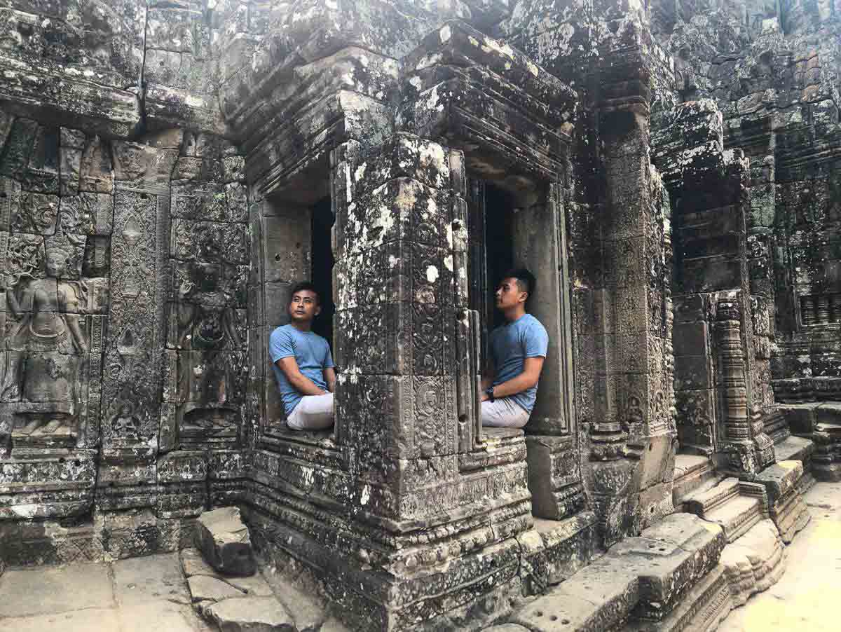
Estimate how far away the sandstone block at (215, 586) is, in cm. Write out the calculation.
Edge pixels: (189, 593), (245, 593)
Actual span ≈ 33.0 cm
Span in pixels = 245 − 189 = 56 px
Focal length ≈ 570 px
Depth = focal length × actual span / span in pixels = 570 × 33.0 / 56 = 335.9 cm
